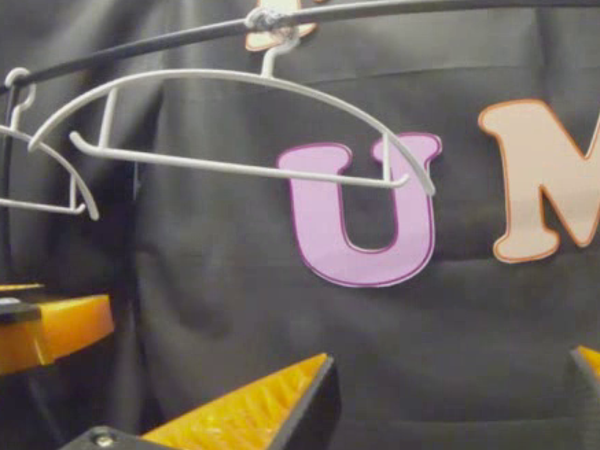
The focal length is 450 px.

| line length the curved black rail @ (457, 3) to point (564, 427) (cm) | 79 |
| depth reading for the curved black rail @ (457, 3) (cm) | 37 |
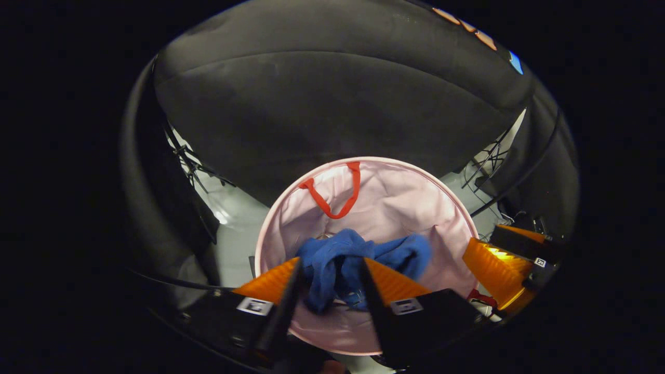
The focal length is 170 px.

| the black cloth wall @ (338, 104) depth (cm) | 34 |
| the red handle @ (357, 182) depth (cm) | 28 |
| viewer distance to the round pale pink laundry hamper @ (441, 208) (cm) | 26 |
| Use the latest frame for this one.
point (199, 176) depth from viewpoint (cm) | 69 |
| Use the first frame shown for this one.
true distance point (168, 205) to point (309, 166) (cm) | 31 |
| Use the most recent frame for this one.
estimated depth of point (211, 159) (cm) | 38 |
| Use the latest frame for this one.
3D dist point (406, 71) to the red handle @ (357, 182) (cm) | 33 |
